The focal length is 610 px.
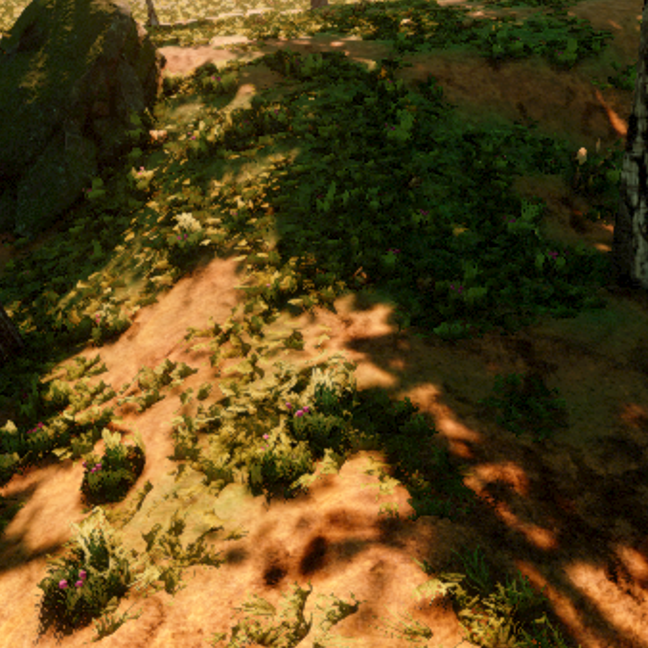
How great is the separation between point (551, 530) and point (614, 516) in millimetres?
546

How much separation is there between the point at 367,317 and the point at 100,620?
13.5 ft

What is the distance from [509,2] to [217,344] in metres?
14.1

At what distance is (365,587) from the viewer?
146 inches

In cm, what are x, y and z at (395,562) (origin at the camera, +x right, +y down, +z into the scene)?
(42, 141, 389)

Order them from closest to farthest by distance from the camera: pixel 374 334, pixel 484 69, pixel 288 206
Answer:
pixel 374 334 < pixel 288 206 < pixel 484 69

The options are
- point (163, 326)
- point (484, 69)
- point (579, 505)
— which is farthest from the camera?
point (484, 69)

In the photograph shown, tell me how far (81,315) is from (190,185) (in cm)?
292

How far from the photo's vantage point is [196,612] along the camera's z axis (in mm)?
3927

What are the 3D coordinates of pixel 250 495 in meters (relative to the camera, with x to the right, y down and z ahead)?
(-0.59, 1.30, 4.89)

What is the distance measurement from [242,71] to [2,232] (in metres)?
5.73

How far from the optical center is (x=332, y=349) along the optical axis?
21.6 ft

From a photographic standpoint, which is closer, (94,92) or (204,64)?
(94,92)

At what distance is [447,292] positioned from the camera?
7.66 metres

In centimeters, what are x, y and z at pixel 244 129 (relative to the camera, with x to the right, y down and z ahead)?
(-143, -347, 1046)

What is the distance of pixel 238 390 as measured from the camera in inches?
249

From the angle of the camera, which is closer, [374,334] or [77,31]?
[374,334]

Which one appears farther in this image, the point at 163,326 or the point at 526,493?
the point at 163,326

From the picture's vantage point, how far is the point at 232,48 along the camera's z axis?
13.2 meters

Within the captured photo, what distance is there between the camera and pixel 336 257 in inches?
314

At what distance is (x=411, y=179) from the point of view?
9760mm

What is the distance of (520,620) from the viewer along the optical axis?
369 cm

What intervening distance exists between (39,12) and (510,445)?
12.0 m
